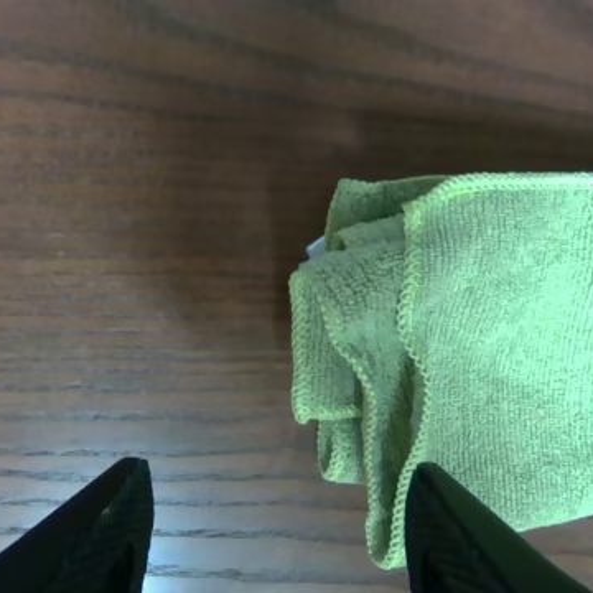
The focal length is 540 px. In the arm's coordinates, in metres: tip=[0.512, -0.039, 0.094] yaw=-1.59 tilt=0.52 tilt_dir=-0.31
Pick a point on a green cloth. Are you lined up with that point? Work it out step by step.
Green cloth: pixel (514, 298)
Spot straight below the gripper: (226, 401)
Error right in the picture ≈ 0.085 m
Error up in the picture ≈ 0.037 m
Picture right, in the arm's axes = (cos(yaw), sin(yaw)) = (cos(-1.59), sin(-1.59)) = (-0.019, -1.000)
Picture up, in the arm's axes = (-sin(yaw), cos(yaw)) = (1.000, -0.019)
Move = error right × picture right + error up × picture up = 0.085 × (-0.019, -1.000) + 0.037 × (1.000, -0.019) = (0.035, -0.086) m
Target = tip + move = (0.512, -0.039) + (0.035, -0.086) = (0.547, -0.125) m
Distance to move = √(0.035² + (-0.086)²) = 0.093 m
Lined up (within 0.02 m)? 0.093 ≥ 0.02, so no
